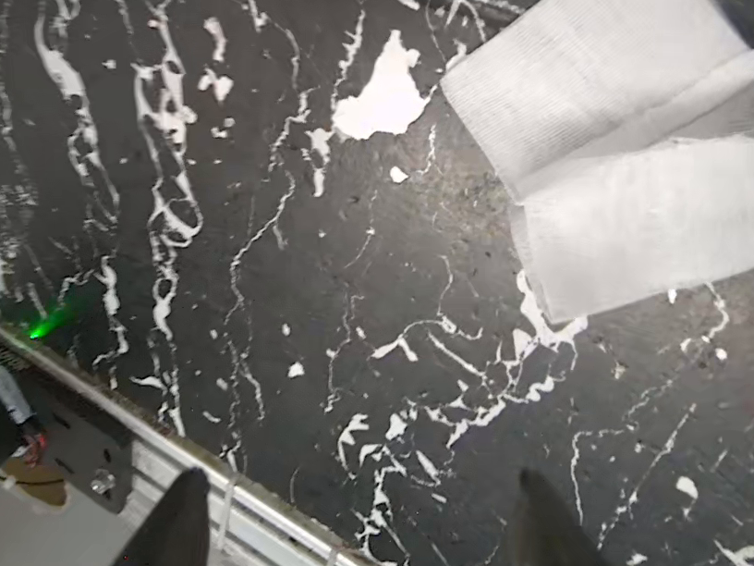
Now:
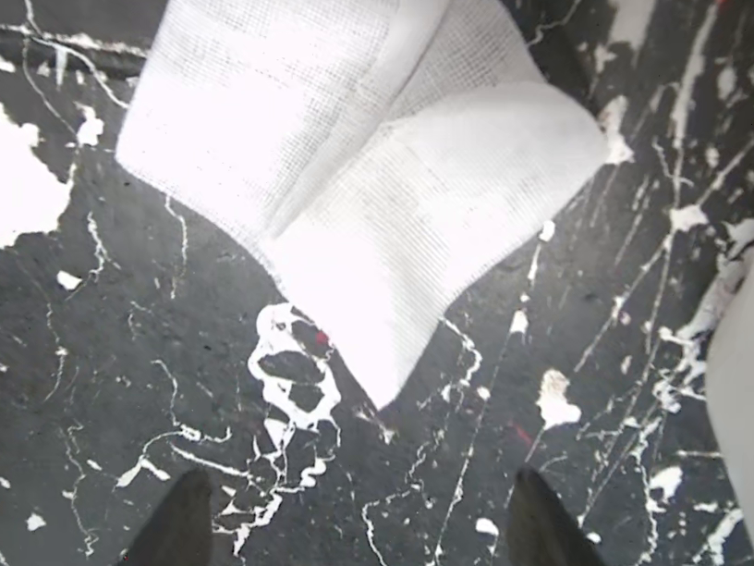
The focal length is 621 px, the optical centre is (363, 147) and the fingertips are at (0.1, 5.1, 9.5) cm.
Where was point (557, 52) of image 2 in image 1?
out of view
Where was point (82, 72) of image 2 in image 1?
[467, 18]
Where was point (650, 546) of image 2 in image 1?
out of view
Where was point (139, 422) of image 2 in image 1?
[410, 305]
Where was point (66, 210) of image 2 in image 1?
[417, 120]
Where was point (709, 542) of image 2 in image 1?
out of view
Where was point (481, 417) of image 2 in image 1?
[713, 376]
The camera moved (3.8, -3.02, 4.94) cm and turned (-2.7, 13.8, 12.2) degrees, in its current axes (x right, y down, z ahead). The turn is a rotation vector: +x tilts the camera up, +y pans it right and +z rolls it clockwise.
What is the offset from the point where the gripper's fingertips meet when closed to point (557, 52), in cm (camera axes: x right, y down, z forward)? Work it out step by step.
Same point in image 1: out of view, so can't triangulate
Estimated depth ≈ 12.1 cm
Right of the camera ≈ 3.8 cm
Down from the camera ≈ -1.7 cm
Offset = (right, down, depth) - fingertips = (3.8, -1.7, 12.1) - (0.1, 5.1, 9.5) = (3.7, -6.8, 2.6) cm
Would the fingertips close on that exact spot? no
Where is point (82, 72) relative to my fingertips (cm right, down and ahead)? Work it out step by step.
Same point in image 1: (467, 18)
Lens distortion: small
With the camera's turn undone = (467, 18) rotated by (2.7, -13.8, -12.2) degrees = (285, -15)
Parallax in x = 285 - 82 = 203 px
Pixels from centre = 285 - 363 = -78 px
Depth = (focal length × move right - pixels from centre × move ahead) / parallax = (621 × 3.8 - (-78) × 4.94) / 203 = (2359.8 - (-385.32)) / 203 = 2745.12 / 203 = 13.5 cm
Right of the camera = (x - centre x) × depth / focal length = (82 - 363) × 13.5 / 621 = -6.1 cm
Down from the camera = (y - centre y) × depth / focal length = (72 - 147) × 13.5 / 621 = -1.6 cm
Offset = (right, down, depth) - fingertips = (-6.1, -1.6, 13.5) - (0.1, 5.1, 9.5) = (-6.2, -6.7, 4.0) cm
Would the fingertips close on that exact spot? no
